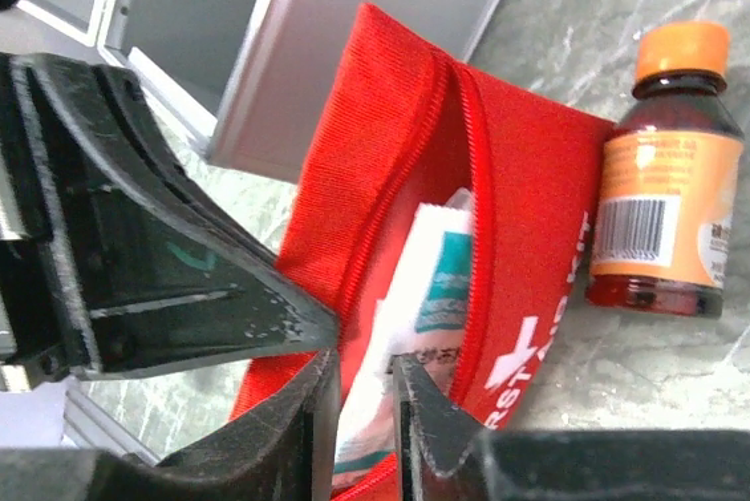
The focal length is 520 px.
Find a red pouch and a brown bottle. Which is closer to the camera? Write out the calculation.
Red pouch: at (420, 126), depth ≈ 14.8 cm
Brown bottle: at (673, 150), depth ≈ 16.8 cm
Depths: 14.8 < 16.8
Closer: red pouch
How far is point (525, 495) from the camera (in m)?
0.031
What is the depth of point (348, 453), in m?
0.178
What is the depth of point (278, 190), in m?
0.377
